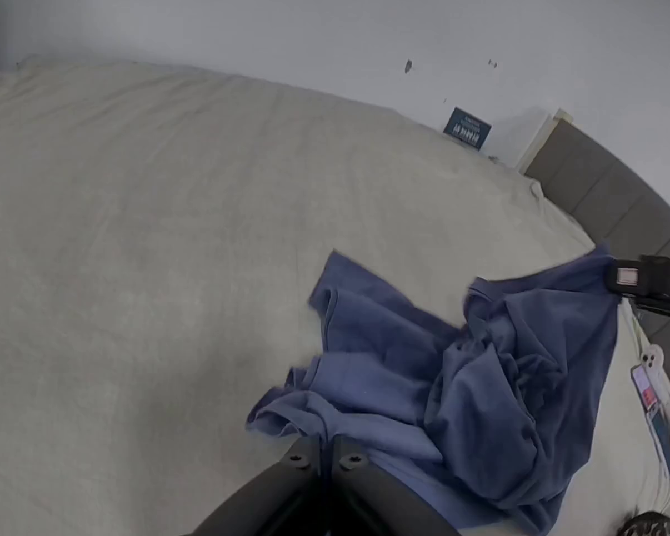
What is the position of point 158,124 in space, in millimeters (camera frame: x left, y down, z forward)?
(277, -237, 421)

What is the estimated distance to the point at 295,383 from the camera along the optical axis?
8.51 inches

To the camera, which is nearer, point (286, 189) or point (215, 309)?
point (215, 309)

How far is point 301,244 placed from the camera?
0.329 m

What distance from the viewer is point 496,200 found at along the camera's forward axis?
682mm

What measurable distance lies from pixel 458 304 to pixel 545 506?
0.798 ft

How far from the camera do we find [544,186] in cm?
95.6

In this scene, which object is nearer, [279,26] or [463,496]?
[463,496]

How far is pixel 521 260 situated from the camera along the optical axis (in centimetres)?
51.2

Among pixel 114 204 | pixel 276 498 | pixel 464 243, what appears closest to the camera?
pixel 276 498

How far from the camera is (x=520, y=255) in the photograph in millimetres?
525

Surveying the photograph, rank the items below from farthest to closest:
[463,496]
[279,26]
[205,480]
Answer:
[279,26] → [463,496] → [205,480]

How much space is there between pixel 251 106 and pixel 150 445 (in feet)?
2.052

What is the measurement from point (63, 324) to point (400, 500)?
25.1 centimetres

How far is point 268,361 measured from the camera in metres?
0.226

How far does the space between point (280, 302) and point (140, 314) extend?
11.8 cm

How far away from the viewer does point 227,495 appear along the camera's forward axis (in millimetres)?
149

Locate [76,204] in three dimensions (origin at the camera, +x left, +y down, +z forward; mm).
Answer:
(270, -75, 256)

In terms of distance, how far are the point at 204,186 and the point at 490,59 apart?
1.089m

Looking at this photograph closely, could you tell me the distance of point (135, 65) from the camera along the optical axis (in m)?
0.677

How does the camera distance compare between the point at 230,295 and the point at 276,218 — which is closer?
the point at 230,295

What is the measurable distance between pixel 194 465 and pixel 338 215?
1.028ft

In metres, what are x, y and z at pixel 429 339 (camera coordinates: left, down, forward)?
(-0.085, 0.063, 0.270)
